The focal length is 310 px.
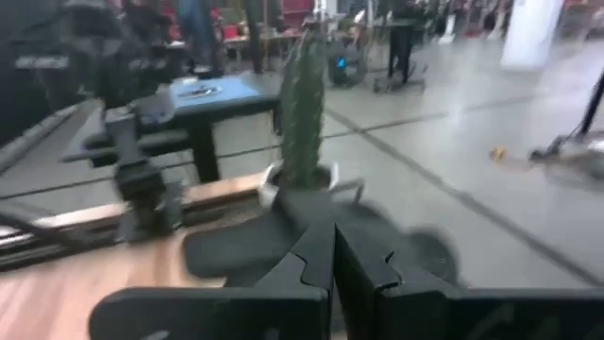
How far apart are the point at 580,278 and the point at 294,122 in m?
1.803

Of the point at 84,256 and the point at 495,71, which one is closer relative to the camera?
the point at 84,256

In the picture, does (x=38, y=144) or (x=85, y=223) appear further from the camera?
(x=38, y=144)

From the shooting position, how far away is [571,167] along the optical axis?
2404 mm

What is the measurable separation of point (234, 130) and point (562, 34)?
222.11 inches

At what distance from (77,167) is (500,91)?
5.163 m

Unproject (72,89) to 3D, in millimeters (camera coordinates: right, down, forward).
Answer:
(-314, -112, 412)

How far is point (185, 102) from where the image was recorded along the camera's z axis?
0.989 metres

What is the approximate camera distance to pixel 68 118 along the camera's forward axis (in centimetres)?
417.2

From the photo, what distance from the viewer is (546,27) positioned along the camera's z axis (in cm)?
434.9

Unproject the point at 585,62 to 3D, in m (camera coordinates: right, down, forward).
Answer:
(4.768, -1.834, 5.137)

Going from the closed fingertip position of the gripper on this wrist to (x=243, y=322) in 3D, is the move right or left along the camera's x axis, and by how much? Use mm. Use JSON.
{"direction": "left", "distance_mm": 18}

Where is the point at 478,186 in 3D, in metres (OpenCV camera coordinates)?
(1.298, 0.112, 2.256)

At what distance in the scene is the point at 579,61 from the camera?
5.192 meters

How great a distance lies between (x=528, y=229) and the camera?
181.5cm

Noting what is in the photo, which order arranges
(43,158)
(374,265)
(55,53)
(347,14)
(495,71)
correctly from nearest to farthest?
(374,265)
(55,53)
(43,158)
(347,14)
(495,71)

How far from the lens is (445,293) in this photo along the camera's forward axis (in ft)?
0.121

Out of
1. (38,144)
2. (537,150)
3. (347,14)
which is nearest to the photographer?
(537,150)

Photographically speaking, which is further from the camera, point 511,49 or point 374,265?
point 511,49

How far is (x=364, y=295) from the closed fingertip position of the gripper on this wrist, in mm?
42

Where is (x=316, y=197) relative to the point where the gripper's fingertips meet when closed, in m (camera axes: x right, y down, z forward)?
(0.005, 0.013, 0.255)

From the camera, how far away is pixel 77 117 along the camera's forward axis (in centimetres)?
417.5

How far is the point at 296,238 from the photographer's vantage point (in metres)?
0.349

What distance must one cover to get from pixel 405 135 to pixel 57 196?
3.140 metres

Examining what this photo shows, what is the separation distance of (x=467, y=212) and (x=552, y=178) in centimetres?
87.5

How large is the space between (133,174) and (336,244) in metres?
0.588

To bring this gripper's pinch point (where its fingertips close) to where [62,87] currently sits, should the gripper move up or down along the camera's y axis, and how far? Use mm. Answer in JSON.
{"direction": "up", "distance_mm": 131}
